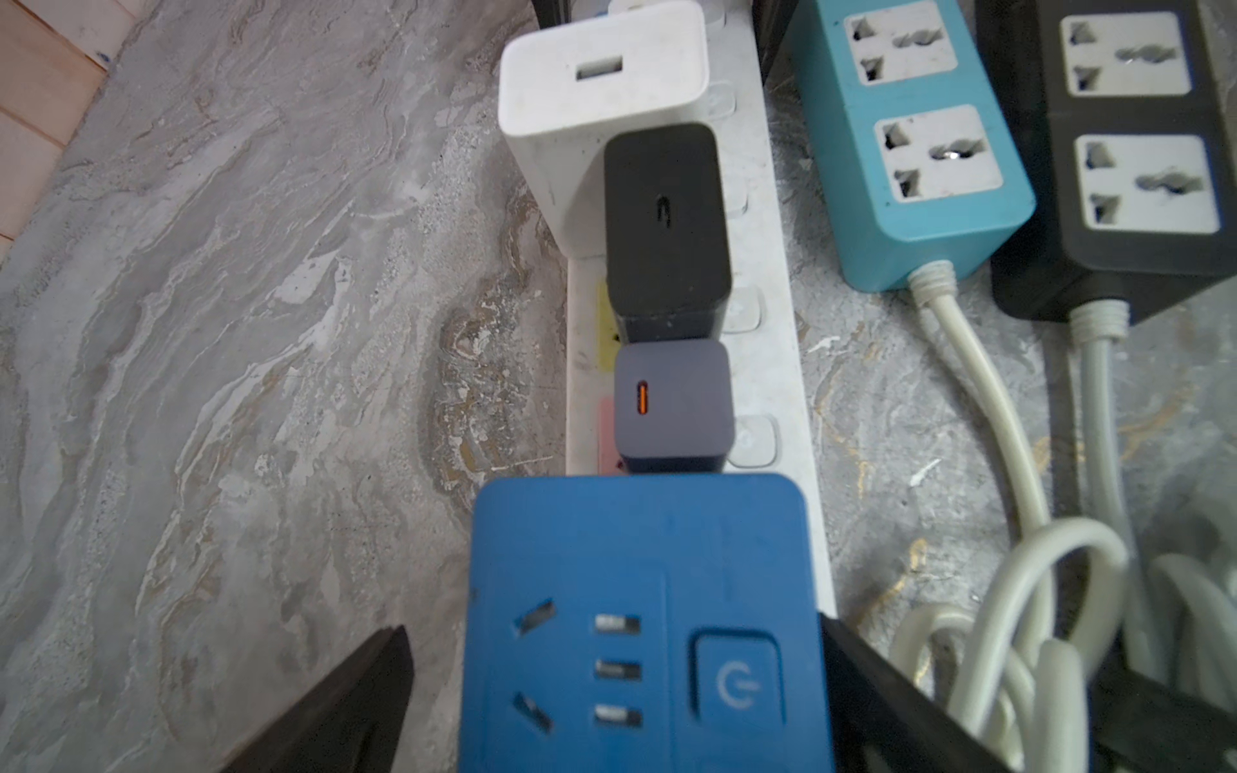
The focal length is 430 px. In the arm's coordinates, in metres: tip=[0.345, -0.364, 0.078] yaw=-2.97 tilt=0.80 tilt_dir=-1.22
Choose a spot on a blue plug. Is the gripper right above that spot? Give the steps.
Blue plug: pixel (643, 622)
Spot straight below the gripper: (607, 640)
Gap right in the picture ~ 0.010 m
Gap up in the picture ~ 0.007 m
Picture right, in the arm's axes = (cos(yaw), sin(yaw)) = (cos(-2.97), sin(-2.97)) = (-0.985, -0.171)
Picture up, in the arm's axes = (-sin(yaw), cos(yaw)) = (0.171, -0.985)
Move = gap right * picture right + gap up * picture up = 0.010 * (-0.985, -0.171) + 0.007 * (0.171, -0.985) = (-0.009, -0.009) m
Target = tip + move = (0.345, -0.364) + (-0.009, -0.009) = (0.336, -0.373) m
Length of the move = sqrt((-0.009)**2 + (-0.009)**2) = 0.013 m
Lined up (within 0.02 m)? 0.013 < 0.02, so yes
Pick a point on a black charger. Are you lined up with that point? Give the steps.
Black charger: pixel (662, 221)
Spot straight below the gripper: (607, 640)
Gap right in the picture ~ 0.016 m
Gap up in the picture ~ 0.089 m
Picture right, in the arm's axes = (cos(yaw), sin(yaw)) = (cos(-2.97), sin(-2.97)) = (-0.985, -0.171)
Picture up, in the arm's axes = (-sin(yaw), cos(yaw)) = (0.171, -0.985)
Move = gap right * picture right + gap up * picture up = 0.016 * (-0.985, -0.171) + 0.089 * (0.171, -0.985) = (-0.001, -0.090) m
Target = tip + move = (0.345, -0.364) + (-0.001, -0.090) = (0.344, -0.454) m
Length of the move = sqrt((-0.001)**2 + (-0.090)**2) = 0.090 m
Lined up (within 0.02 m)? 0.090 >= 0.02, so no
